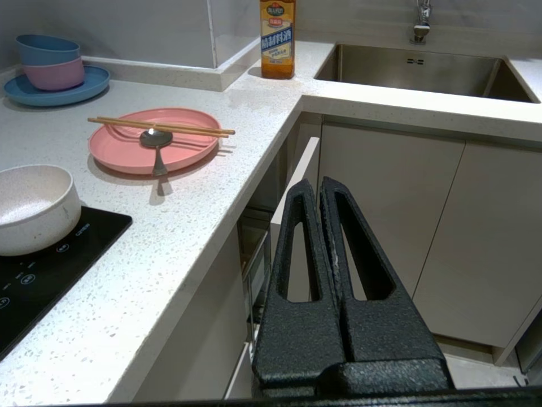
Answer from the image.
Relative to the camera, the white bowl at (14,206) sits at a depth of 16.6 inches.
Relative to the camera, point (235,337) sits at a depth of 27.6 inches.
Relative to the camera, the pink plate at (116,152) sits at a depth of 22.0 inches.
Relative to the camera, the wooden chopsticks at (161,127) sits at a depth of 22.6 inches.
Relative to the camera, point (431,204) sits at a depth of 34.8 inches.
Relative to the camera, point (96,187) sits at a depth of 19.7 inches.
